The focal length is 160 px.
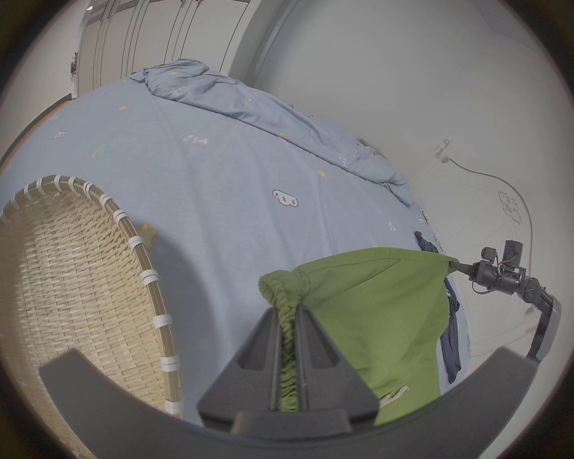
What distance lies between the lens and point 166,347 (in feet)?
0.197

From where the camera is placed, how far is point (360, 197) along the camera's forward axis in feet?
1.503

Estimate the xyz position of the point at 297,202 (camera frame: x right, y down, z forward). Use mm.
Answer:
(20, -51, 294)

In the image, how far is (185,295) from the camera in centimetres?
13.3

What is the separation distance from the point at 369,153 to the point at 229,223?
2.375 ft

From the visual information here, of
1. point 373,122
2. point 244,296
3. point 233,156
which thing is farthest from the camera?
point 373,122

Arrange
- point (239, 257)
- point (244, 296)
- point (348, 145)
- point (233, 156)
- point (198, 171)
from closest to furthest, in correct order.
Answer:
point (244, 296) < point (239, 257) < point (198, 171) < point (233, 156) < point (348, 145)

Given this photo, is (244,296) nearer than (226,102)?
Yes

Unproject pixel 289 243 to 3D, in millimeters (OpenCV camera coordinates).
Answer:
(4, 21, 232)

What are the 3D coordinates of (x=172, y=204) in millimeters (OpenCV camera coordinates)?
(-153, -33, 176)

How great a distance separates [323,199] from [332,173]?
0.167m

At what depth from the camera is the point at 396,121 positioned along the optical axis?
45.11 inches

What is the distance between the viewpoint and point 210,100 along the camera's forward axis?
0.355m

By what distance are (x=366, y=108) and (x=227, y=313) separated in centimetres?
171.8

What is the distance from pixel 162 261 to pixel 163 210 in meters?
0.070

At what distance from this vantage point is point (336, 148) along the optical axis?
518mm

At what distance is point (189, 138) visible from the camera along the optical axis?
10.17 inches

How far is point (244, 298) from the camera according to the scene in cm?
16.1

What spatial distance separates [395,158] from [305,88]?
111.0cm

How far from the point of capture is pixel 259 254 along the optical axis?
0.654 ft

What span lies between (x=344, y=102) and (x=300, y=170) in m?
1.300

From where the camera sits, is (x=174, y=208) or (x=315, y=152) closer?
(x=174, y=208)

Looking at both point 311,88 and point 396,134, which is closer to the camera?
point 311,88
